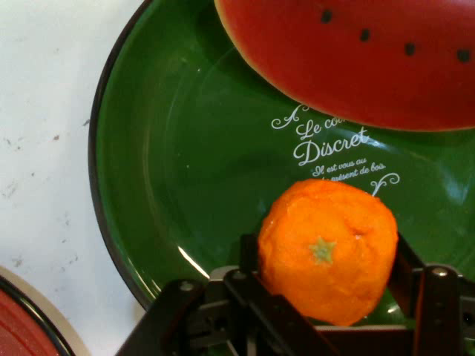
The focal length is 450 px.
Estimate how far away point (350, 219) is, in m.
0.159
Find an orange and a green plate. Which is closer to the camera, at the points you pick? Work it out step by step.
Orange: at (329, 233), depth ~ 15.7 cm
Green plate: at (197, 144), depth ~ 23.0 cm
Depths: 15.7 < 23.0
Answer: orange
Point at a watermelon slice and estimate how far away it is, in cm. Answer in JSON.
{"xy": [380, 63], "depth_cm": 18.7}
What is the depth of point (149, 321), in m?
0.115
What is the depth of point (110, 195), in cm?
20.3
